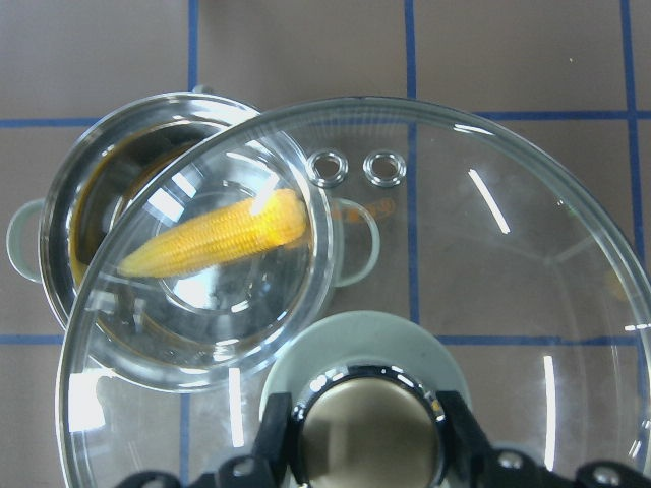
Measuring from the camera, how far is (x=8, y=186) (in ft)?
1.715

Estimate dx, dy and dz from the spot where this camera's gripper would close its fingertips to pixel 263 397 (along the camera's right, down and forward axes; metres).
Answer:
(-0.035, -0.004, 0.010)

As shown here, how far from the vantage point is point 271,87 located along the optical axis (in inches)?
20.43

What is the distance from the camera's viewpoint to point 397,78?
0.515 meters

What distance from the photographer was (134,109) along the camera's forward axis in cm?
39.0

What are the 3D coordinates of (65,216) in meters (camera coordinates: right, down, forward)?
(-0.222, -0.021, 0.391)

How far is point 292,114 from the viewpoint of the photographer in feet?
0.684

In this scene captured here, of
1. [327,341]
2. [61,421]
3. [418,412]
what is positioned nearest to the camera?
[418,412]

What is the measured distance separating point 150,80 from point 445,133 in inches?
16.63

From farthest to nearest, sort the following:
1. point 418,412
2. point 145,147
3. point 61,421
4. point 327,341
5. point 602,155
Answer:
1. point 602,155
2. point 145,147
3. point 61,421
4. point 327,341
5. point 418,412

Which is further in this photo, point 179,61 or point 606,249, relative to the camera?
point 179,61

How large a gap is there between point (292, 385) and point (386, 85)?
0.424 m

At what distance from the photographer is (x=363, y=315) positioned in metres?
0.168

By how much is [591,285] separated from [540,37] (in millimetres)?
391

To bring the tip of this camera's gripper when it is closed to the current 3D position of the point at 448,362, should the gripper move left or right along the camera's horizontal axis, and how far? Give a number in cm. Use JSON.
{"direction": "right", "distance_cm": 3.0}

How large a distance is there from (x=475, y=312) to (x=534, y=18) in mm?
330

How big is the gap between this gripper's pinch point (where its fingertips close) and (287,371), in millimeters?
30

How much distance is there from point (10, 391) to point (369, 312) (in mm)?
516

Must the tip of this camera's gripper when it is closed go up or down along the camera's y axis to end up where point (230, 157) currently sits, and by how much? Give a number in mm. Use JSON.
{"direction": "up", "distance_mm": 98}

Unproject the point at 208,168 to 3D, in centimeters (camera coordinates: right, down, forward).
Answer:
(-5.6, -3.3, 21.2)

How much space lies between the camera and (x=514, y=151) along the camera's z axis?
0.210 meters

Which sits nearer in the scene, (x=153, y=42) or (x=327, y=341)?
(x=327, y=341)

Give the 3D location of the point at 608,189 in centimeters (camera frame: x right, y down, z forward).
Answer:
(29.5, -5.5, 50.0)

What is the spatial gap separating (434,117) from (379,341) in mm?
105

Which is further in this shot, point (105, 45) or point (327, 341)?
point (105, 45)

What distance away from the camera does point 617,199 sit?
49.9 cm

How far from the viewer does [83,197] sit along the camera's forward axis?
40.0 centimetres
